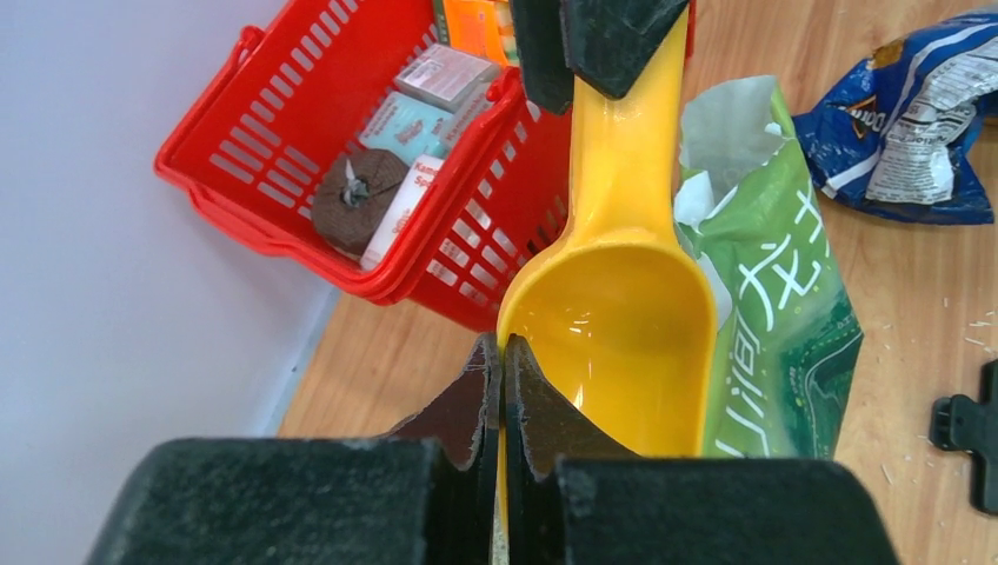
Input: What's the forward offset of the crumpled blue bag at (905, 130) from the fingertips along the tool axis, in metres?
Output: 0.225 metres ahead.
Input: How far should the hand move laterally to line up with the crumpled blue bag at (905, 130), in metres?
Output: 0.276 metres to the right.
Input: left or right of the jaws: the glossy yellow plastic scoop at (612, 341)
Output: That's right.
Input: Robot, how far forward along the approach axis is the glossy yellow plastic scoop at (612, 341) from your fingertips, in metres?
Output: Still 0.006 metres.
